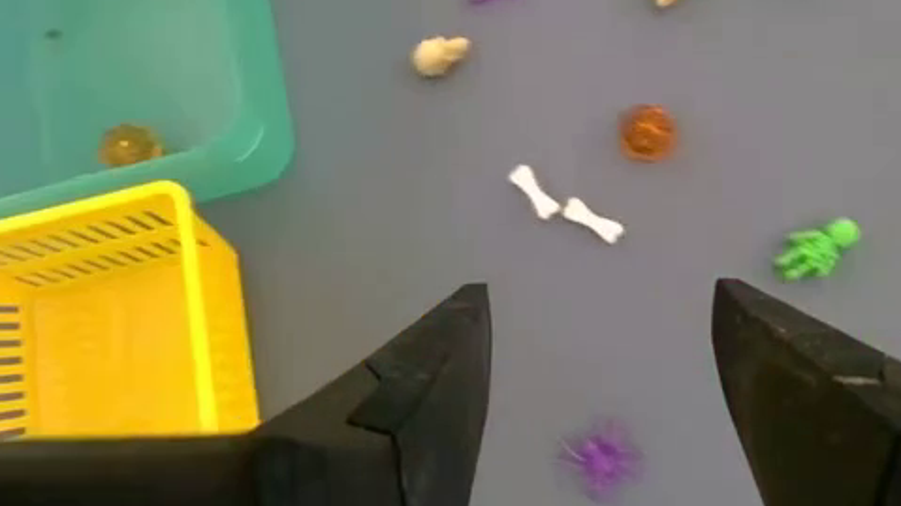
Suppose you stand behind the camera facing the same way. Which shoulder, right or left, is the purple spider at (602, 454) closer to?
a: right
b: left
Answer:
a: right
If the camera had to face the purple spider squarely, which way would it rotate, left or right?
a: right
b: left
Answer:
a: right
